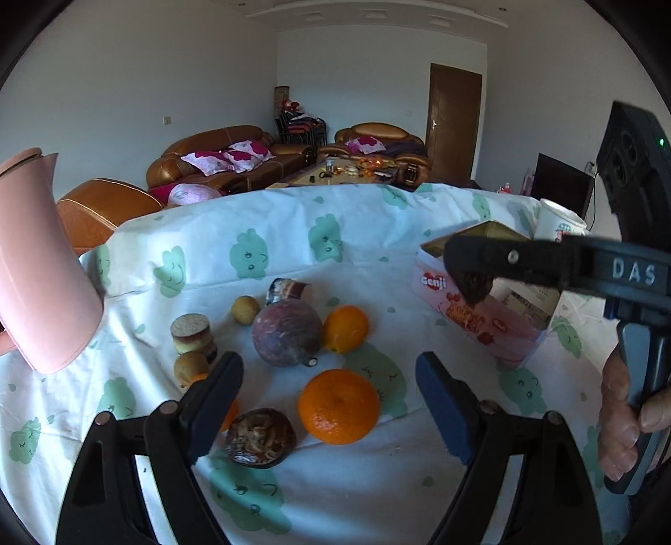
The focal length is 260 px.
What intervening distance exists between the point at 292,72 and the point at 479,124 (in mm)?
3313

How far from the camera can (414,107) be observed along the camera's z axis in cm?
325.9

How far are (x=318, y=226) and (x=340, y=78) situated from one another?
446.2cm

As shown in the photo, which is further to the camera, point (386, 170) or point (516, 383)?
point (386, 170)

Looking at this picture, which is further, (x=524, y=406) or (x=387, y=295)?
(x=387, y=295)

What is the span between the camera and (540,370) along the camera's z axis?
0.546ft

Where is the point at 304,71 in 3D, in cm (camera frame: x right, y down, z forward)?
(-39.3, -368.7, 321.4)

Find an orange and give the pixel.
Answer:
(339, 406)

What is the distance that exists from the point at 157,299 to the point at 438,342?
0.887 ft

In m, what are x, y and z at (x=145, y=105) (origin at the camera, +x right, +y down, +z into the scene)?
(-1.745, -1.742, 1.510)

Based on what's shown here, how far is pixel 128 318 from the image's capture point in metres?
0.199

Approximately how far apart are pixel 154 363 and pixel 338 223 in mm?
245

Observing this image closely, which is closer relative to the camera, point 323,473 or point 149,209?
point 323,473

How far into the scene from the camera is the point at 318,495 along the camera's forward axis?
0.354ft

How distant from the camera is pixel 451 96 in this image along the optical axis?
2.970 m

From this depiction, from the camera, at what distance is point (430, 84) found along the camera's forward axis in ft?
9.670

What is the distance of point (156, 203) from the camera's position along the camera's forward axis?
0.882 meters

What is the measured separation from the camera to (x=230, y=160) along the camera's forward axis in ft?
7.181
